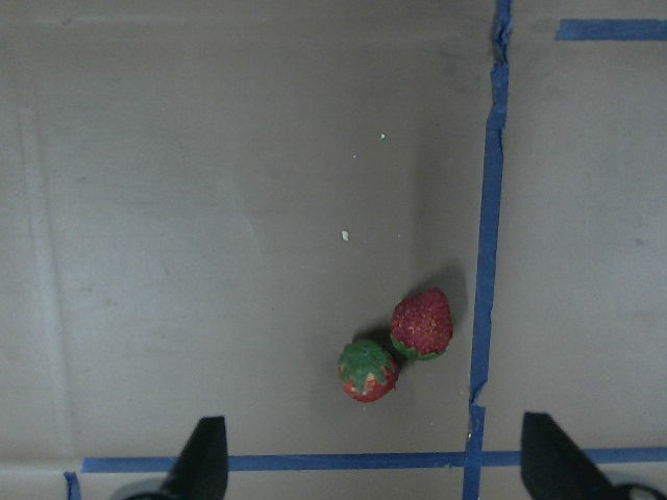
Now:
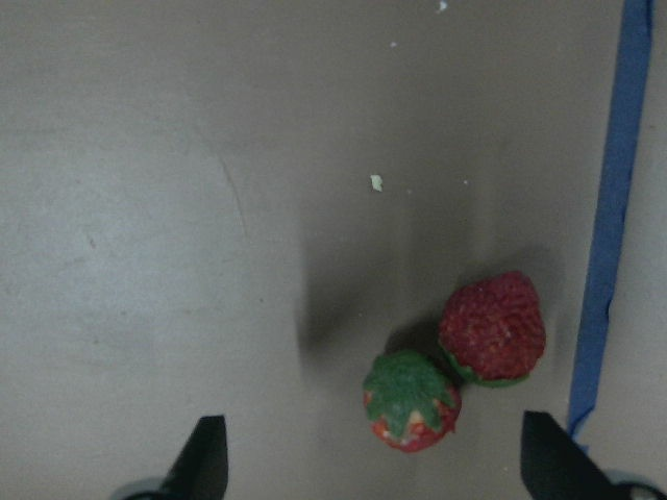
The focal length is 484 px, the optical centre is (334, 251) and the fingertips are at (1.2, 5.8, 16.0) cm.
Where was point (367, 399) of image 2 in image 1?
[340, 370]
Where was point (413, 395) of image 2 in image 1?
[368, 364]
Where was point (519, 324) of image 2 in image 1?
[440, 318]
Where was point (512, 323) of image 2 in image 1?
[436, 318]
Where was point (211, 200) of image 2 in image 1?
[243, 246]
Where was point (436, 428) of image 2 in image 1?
[382, 383]
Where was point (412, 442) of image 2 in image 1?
[369, 392]
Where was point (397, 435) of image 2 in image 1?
[360, 389]
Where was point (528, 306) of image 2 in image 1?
[444, 307]
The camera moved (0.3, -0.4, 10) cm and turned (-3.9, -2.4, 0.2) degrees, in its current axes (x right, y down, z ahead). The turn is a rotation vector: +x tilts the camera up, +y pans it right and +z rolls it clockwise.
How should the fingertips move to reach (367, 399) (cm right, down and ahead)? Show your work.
Match in image 1: (340, 370)
Lens distortion: small
Without the rotation = (340, 370) rotated by (3.9, 2.4, -0.2) degrees = (360, 336)
Parallax in y = 336 - 399 = -63 px
Pixels from centre = 336 - 251 = 85 px
Depth = (focal length * move down - pixels from centre * move ahead) / parallax = (484 * (-0.4) - 85 * 10) / (-63) = (-193.6 - 850) / (-63) = -1043.6 / (-63) = 16.6 cm
Right of the camera = (x - centre x) * depth / focal length = (367 - 334) * 16.6 / 484 = 1.1 cm
Down from the camera = (y - centre y) * depth / focal length = (399 - 251) * 16.6 / 484 = 5.1 cm
Offset = (right, down, depth) - fingertips = (1.1, 5.1, 16.6) - (1.2, 5.8, 16.0) = (-0.1, -0.7, 0.6) cm
Between the fingers? maybe
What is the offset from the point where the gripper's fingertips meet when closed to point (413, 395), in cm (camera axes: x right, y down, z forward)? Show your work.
Match in image 1: (368, 364)
Lens distortion: small
Without the rotation = (368, 364) rotated by (3.9, 2.4, -0.2) degrees = (388, 330)
Parallax in y = 330 - 395 = -65 px
Pixels from centre = 330 - 251 = 79 px
Depth = (focal length * move down - pixels from centre * move ahead) / parallax = (484 * (-0.4) - 79 * 10) / (-65) = (-193.6 - 790) / (-65) = -983.6 / (-65) = 15.1 cm
Right of the camera = (x - centre x) * depth / focal length = (413 - 334) * 15.1 / 484 = 2.5 cm
Down from the camera = (y - centre y) * depth / focal length = (395 - 251) * 15.1 / 484 = 4.5 cm
Offset = (right, down, depth) - fingertips = (2.5, 4.5, 15.1) - (1.2, 5.8, 16.0) = (1.3, -1.3, -0.9) cm
Between the fingers? maybe
